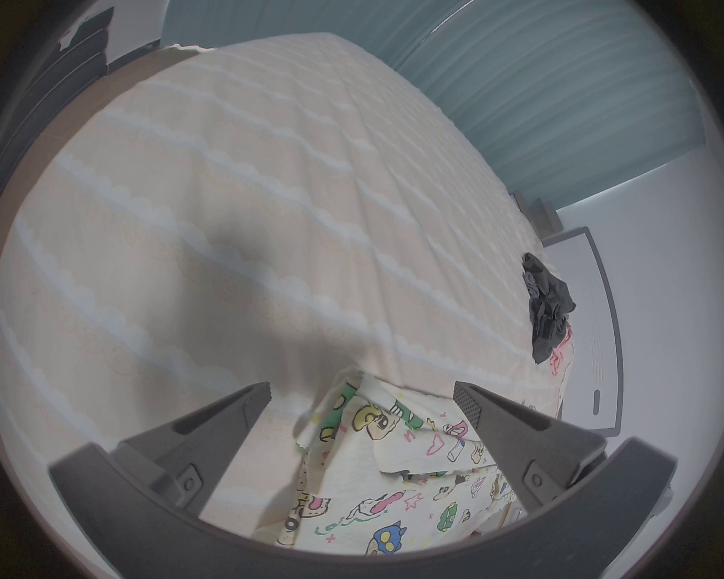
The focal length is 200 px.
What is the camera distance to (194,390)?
0.286 ft

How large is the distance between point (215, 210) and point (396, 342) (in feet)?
0.62

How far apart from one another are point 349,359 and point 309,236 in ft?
0.35

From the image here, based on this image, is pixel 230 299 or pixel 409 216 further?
pixel 409 216

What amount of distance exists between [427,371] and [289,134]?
30.1cm

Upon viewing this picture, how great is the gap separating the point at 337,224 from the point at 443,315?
0.17m

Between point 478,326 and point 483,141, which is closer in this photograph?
point 478,326

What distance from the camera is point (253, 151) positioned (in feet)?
0.48

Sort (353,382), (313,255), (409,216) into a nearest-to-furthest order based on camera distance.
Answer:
1. (353,382)
2. (313,255)
3. (409,216)

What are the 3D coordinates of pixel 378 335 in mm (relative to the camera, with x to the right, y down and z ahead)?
(15, 41, 169)

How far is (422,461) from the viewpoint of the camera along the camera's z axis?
0.394 feet

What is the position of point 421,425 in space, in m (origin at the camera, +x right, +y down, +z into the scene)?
(0.051, 0.116, 0.141)

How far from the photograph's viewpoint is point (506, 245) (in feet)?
1.74

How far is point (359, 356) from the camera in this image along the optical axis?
15.4cm

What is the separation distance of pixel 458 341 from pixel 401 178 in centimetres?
24.8

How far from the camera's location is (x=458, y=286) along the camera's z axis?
0.27 meters

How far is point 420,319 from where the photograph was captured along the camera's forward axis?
207mm

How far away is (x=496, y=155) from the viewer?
1030 mm

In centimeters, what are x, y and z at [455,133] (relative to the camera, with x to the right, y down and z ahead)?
(39.7, -66.2, 64.1)

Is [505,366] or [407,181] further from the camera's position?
[505,366]

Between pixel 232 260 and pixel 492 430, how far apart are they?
0.17 metres

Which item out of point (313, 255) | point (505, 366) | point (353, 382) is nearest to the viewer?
point (353, 382)

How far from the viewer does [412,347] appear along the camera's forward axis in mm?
190
